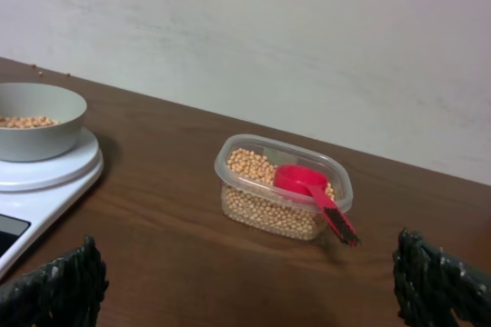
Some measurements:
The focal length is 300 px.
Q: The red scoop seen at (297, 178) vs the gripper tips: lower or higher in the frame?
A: In the frame, the red scoop seen at (297, 178) appears higher than the gripper tips.
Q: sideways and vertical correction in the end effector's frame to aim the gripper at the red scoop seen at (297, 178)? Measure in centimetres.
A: In the gripper's frame, pointing the fingers straight at the red scoop seen at (297, 178) calls for a shift of 6.4 cm to the right and 9.5 cm down.
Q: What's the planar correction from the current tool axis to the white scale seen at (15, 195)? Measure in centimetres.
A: You'd move 22.6 cm to the left and 7.8 cm down.
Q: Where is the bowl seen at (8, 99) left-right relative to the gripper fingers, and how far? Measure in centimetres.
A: My estimate is 27.9 cm to the left.
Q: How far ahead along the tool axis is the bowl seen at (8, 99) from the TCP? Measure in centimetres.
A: 27.0 cm ahead.
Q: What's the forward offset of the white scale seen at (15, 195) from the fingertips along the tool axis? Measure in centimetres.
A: About 17.4 cm, forward only.
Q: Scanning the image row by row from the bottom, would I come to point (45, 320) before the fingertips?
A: Yes.
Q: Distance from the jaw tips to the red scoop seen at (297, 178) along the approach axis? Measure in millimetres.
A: Estimated 244 mm.
